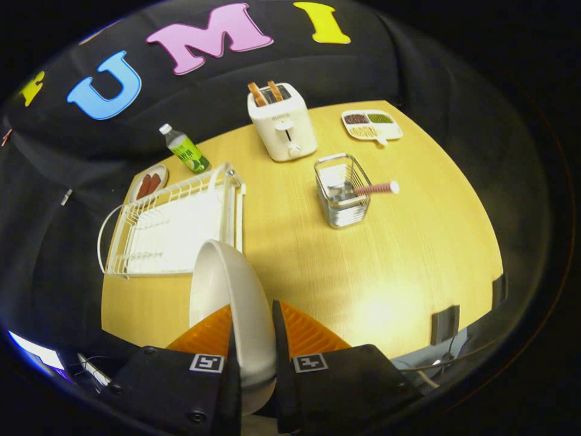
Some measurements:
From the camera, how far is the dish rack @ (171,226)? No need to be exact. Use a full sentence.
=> The distance between the lens and the dish rack @ (171,226) is 43 centimetres.
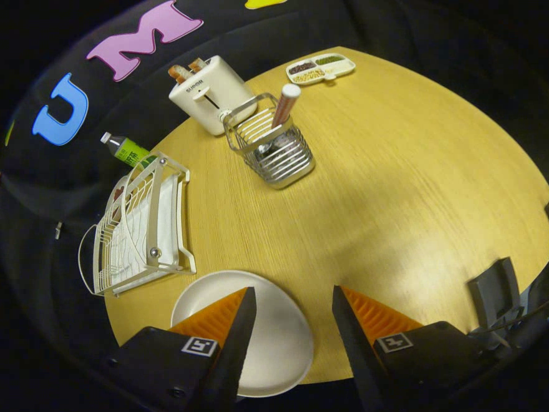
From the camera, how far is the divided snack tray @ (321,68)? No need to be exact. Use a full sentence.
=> The distance between the lens and the divided snack tray @ (321,68) is 33 centimetres.
